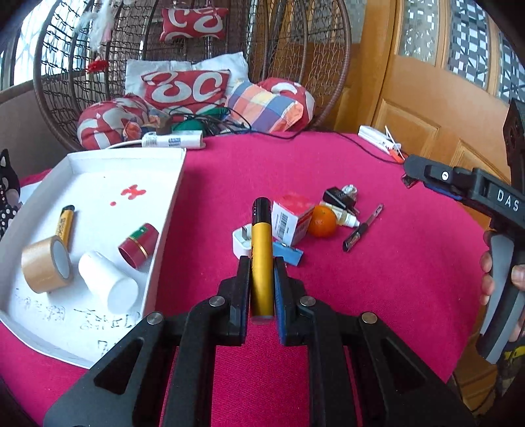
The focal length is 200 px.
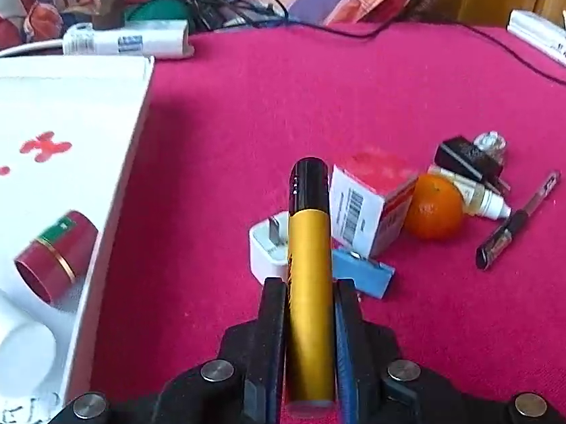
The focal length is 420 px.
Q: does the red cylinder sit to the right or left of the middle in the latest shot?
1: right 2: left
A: 2
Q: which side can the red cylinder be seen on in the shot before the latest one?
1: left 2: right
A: 1
